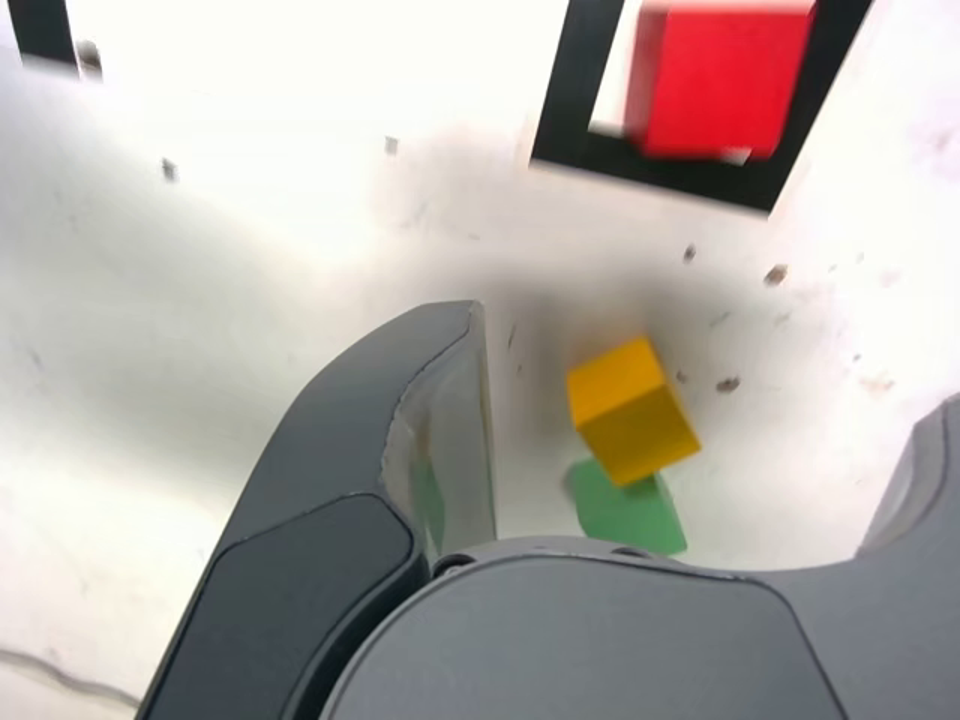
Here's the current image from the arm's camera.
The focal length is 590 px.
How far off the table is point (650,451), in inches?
It's 1.5 inches up.
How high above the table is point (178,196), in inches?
Its height is 0.0 inches.
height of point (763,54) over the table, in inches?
It's 1.6 inches up.
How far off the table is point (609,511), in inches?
Its height is 1.4 inches.
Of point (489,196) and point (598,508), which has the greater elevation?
It's point (598,508).
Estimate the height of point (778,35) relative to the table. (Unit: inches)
Its height is 1.6 inches.
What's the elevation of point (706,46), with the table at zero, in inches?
It's 1.5 inches up.
